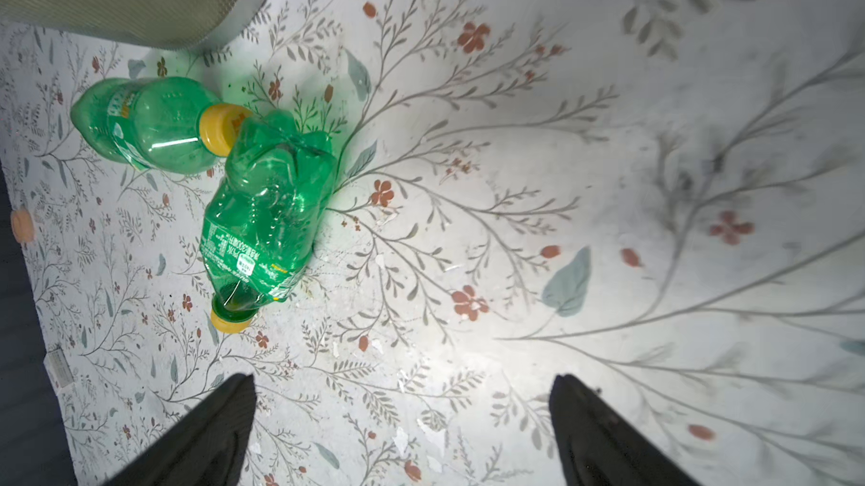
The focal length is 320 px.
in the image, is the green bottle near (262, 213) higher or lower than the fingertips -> higher
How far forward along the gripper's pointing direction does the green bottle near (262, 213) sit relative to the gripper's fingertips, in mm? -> about 99 mm
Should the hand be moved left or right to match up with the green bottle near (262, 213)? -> left
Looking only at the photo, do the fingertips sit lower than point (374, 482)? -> no
